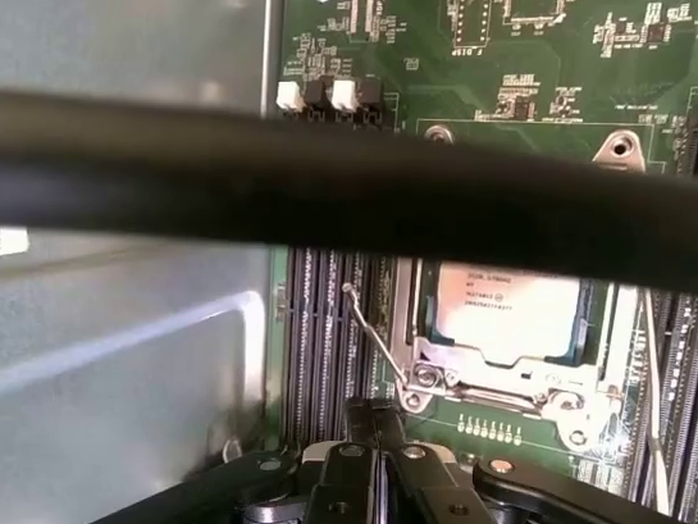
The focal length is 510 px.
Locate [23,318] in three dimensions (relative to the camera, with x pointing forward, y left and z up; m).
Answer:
(0.108, 0.072, -0.012)

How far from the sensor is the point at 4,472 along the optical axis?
0.112m

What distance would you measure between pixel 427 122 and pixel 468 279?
55 millimetres

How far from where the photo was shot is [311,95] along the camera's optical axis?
0.169 m

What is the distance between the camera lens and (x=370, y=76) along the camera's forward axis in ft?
0.587

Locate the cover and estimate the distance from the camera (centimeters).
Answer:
(492, 383), 17.1 centimeters

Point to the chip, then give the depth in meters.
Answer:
(505, 311), 0.166 meters

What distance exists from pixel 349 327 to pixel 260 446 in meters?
0.069

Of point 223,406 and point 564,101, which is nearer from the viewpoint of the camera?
point 564,101

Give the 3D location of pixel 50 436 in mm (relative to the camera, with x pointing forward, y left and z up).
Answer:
(123, 75, -44)

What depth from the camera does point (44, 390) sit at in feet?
0.390

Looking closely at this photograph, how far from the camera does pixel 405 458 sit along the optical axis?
114 mm

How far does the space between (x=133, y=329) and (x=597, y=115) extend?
152 mm

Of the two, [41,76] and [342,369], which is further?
[342,369]

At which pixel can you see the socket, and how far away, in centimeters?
(415, 285), 18.0 centimeters

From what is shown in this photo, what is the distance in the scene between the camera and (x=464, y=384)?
0.577 ft

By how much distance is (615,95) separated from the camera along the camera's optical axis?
15.3 centimetres

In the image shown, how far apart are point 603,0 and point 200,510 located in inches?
6.72

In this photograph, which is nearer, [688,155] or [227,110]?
[688,155]

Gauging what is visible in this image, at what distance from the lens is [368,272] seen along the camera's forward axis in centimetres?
18.7

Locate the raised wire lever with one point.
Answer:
(373, 335)
